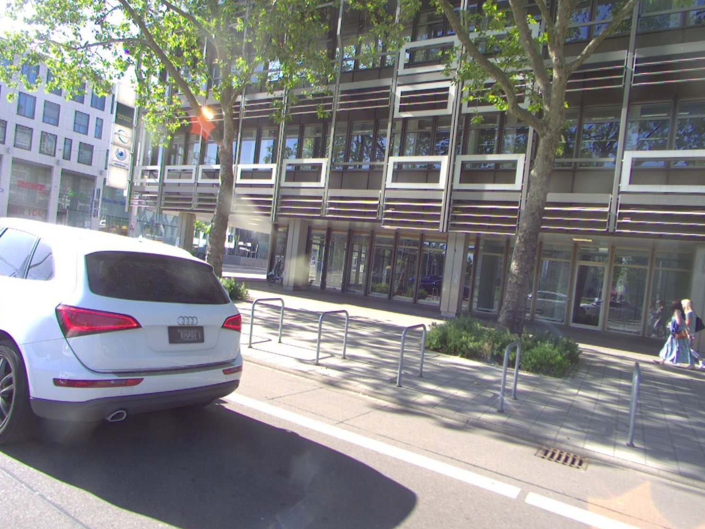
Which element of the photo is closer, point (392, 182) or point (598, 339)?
point (598, 339)

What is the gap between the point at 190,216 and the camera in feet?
81.2

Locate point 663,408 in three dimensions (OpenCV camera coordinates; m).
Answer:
(4.92, 2.19, 7.29)

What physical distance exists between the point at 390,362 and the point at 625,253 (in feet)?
44.5

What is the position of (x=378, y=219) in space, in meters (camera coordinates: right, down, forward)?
(0.97, -1.60, 17.17)

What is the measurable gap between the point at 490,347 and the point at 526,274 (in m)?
2.04

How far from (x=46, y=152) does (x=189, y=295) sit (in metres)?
63.7

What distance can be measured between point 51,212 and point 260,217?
1862 inches

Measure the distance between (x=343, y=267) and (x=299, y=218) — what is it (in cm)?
574

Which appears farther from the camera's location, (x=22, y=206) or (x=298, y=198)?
(x=22, y=206)

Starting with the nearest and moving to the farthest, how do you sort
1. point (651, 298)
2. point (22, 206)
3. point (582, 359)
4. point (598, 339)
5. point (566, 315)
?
point (582, 359) → point (598, 339) → point (651, 298) → point (566, 315) → point (22, 206)

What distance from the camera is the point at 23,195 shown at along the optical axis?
56658 mm

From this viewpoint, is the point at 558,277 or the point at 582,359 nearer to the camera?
the point at 582,359

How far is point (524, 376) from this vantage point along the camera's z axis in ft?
28.0

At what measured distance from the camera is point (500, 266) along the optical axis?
22.9 meters

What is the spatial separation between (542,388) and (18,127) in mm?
63423

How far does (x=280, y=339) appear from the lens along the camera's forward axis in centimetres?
916

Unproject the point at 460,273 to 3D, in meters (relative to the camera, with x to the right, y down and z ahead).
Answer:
(3.95, 0.32, 16.96)

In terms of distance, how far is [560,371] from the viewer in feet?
29.3

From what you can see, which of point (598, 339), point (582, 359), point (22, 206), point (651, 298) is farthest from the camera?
point (22, 206)

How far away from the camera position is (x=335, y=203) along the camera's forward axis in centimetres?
1803

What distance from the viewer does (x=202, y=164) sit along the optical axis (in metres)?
23.9

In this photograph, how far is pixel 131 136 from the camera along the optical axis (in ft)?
80.2
